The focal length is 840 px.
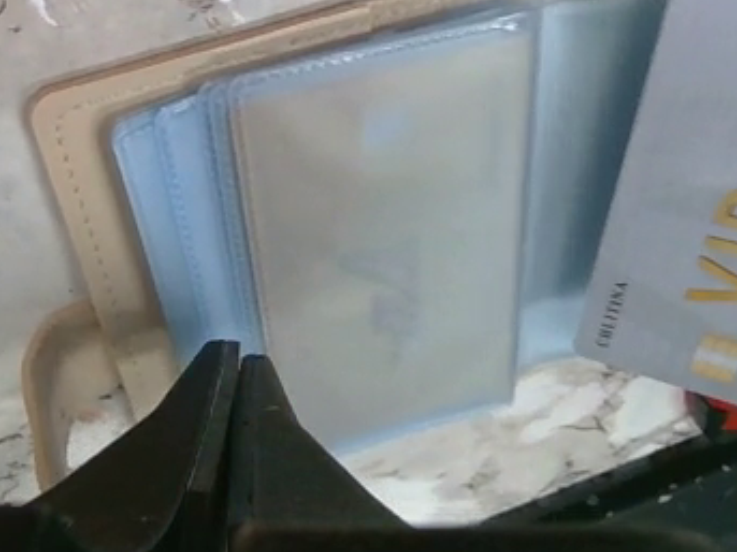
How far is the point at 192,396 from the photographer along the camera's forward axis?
4.47 inches

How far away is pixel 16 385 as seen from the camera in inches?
6.09

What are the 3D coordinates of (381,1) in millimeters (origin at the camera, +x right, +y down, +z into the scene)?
(2, -47, 144)

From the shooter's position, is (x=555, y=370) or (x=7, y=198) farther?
(x=555, y=370)

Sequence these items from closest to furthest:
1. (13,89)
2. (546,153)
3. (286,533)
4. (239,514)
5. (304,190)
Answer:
(286,533)
(239,514)
(13,89)
(304,190)
(546,153)

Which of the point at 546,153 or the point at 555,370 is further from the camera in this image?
the point at 555,370

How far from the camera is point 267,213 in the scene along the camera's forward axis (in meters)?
0.151

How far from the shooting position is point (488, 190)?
0.168 m

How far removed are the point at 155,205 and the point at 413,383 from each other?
0.248 ft

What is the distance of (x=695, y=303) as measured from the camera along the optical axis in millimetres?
174

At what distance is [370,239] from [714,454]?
0.632 feet

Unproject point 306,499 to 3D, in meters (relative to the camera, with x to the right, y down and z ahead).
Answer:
(-0.006, 0.022, 0.082)

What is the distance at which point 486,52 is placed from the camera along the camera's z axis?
0.151 m

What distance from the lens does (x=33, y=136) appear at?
5.11 inches

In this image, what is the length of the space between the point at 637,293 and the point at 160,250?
0.097 m

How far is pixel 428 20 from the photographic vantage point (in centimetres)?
15.0

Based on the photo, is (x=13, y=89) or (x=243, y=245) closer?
(x=13, y=89)

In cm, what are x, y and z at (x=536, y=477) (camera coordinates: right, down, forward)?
(4.8, 5.9, 25.4)

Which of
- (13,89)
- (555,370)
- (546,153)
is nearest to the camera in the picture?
(13,89)

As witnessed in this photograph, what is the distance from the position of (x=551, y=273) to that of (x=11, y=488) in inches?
4.94

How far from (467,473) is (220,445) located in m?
0.151

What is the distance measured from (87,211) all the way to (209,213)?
21 mm

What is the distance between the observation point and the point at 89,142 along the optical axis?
0.132 meters
